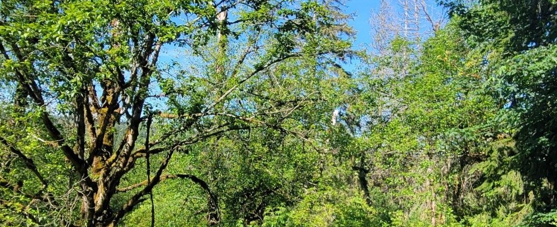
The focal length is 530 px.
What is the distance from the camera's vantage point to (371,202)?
15.6 metres

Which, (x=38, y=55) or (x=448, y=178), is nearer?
(x=38, y=55)

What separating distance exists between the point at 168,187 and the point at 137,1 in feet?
22.3

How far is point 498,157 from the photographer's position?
17.5 m

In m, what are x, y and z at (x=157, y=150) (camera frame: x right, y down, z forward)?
(-2.12, 0.65, 9.70)

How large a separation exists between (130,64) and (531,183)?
42.2 ft

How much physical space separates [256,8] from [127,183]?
5.72 meters

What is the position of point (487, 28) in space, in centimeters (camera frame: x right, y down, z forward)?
(629, -255, 1560)

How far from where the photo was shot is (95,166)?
9.52 metres

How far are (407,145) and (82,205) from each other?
9.85 metres

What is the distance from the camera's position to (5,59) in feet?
27.6

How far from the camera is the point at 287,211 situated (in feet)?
38.0

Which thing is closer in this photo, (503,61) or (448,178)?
(503,61)

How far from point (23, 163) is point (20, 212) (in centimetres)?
157

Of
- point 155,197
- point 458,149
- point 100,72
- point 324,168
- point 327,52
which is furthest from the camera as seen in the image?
point 458,149

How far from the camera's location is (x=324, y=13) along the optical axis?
951cm

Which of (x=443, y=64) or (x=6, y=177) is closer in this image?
(x=6, y=177)

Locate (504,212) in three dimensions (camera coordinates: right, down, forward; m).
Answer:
(7.21, 3.14, 16.64)

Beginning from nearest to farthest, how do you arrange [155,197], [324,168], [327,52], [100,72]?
1. [100,72]
2. [327,52]
3. [324,168]
4. [155,197]

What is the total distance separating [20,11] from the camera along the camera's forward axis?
29.0 ft

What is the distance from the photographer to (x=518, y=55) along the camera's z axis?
12989 millimetres

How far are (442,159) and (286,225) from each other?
994 centimetres

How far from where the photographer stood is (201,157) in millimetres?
11437
